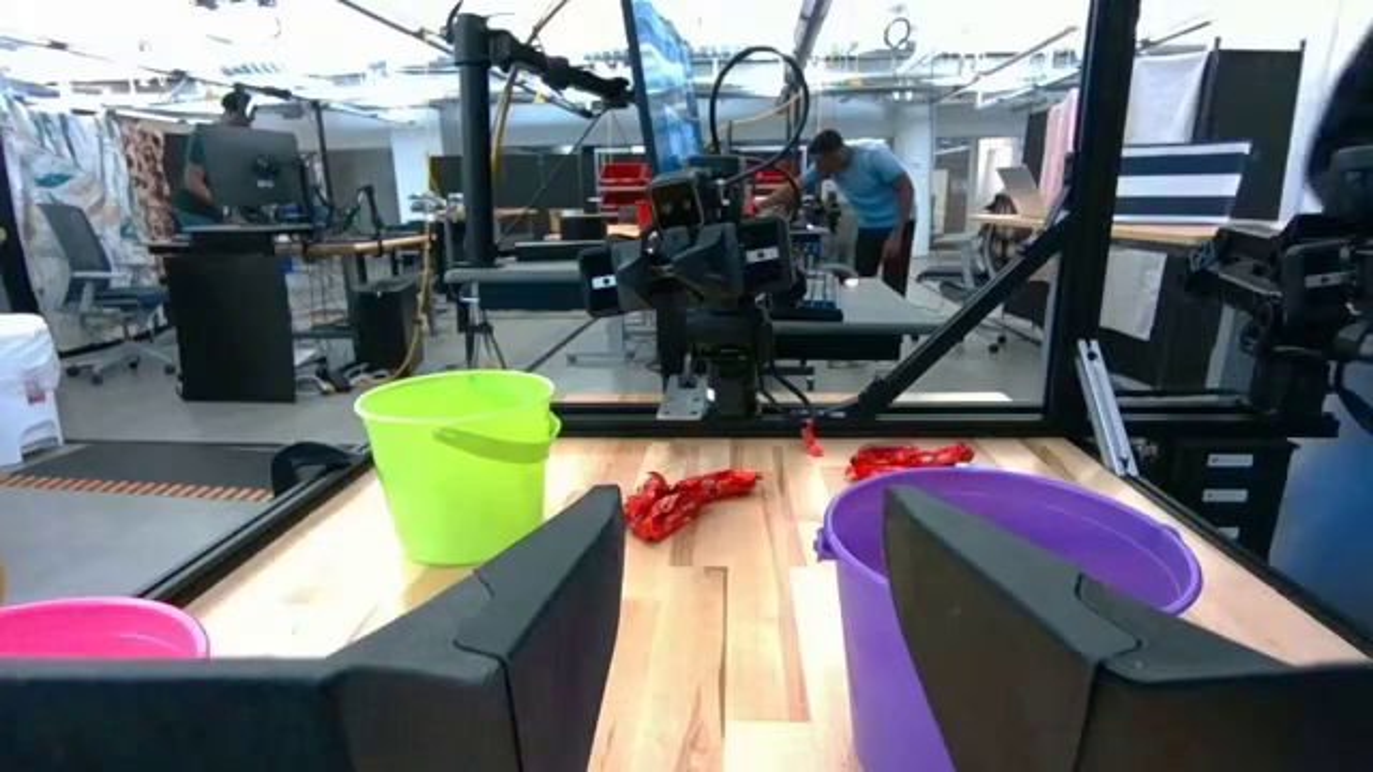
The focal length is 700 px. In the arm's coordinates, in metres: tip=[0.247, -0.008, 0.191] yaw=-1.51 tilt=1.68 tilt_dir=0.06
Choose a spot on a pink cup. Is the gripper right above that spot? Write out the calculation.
Pink cup: at (82, 629)
Spot straight below the gripper: below the picture
Offset right in the picture ~ -0.234 m
Offset up in the picture ~ 0.120 m
Picture right, in the arm's axes = (cos(yaw), sin(yaw)) = (cos(-1.51), sin(-1.51)) = (0.061, -0.998)
Picture up, in the arm's axes = (-sin(yaw), cos(yaw)) = (0.998, 0.061)
Move = offset right * picture right + offset up * picture up = -0.234 * (0.061, -0.998) + 0.120 * (0.998, 0.061) = (0.105, 0.241) m
Target = tip + move = (0.247, -0.008) + (0.105, 0.241) = (0.352, 0.233) m
Length of the move = sqrt(0.105**2 + 0.241**2) = 0.263 m
Lined up (within 0.02 m)? 0.263 >= 0.02, so no
